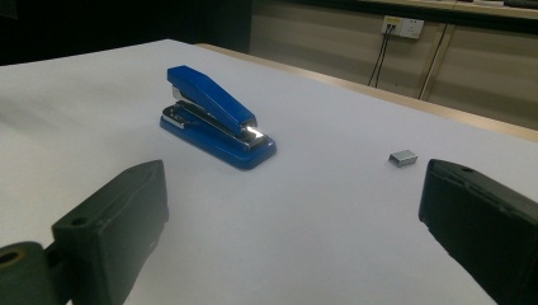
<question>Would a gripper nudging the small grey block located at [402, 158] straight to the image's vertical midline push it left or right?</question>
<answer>left</answer>
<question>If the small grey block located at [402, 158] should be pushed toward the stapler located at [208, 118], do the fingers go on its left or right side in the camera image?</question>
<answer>right</answer>
